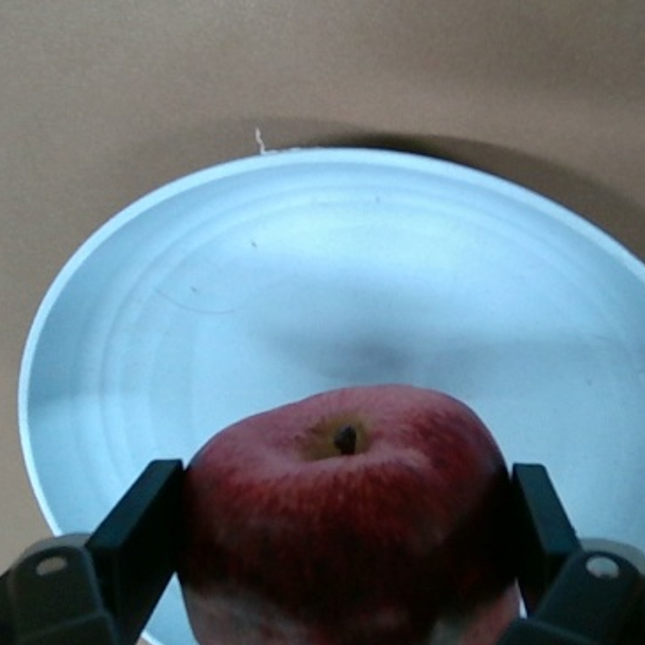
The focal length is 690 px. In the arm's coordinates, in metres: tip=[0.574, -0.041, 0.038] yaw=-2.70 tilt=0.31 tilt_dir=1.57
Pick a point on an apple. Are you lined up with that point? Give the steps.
Apple: pixel (344, 520)
Spot straight below the gripper: (373, 414)
Gap right in the image ≈ 0.007 m (as if seen from straight overhead; perspective puts the point's pixel left of the landing spot)
Gap up in the image ≈ 0.027 m (as if seen from straight overhead; perspective puts the point's pixel below the landing spot)
Image right, in the arm's axes = (cos(yaw), sin(yaw)) = (cos(-2.70), sin(-2.70)) = (-0.904, -0.427)
Image up, in the arm's axes = (-sin(yaw), cos(yaw)) = (0.427, -0.904)
Move = gap right * image right + gap up * image up = 0.007 * (-0.904, -0.427) + 0.027 * (0.427, -0.904) = (0.005, -0.027) m
Target = tip + move = (0.574, -0.041) + (0.005, -0.027) = (0.579, -0.068) m
Distance to move = sqrt(0.005^2 + (-0.027)^2) = 0.027 m
Lined up (within 0.02 m)? 0.027 >= 0.02, so no
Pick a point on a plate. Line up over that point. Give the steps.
Plate: pixel (385, 293)
Spot straight below the gripper: (373, 414)
Gap right in the image ≈ 0.004 m
Gap up in the image ≈ 0.042 m
Image right, in the arm's axes = (cos(yaw), sin(yaw)) = (cos(-2.70), sin(-2.70)) = (-0.904, -0.427)
Image up, in the arm's axes = (-sin(yaw), cos(yaw)) = (0.427, -0.904)
Move = gap right * image right + gap up * image up = 0.004 * (-0.904, -0.427) + 0.042 * (0.427, -0.904) = (0.014, -0.040) m
Target = tip + move = (0.574, -0.041) + (0.014, -0.040) = (0.588, -0.081) m
Distance to move = sqrt(0.014^2 + (-0.040)^2) = 0.042 m
Lined up to begin with (within 0.02 m)? 0.042 >= 0.02, so no
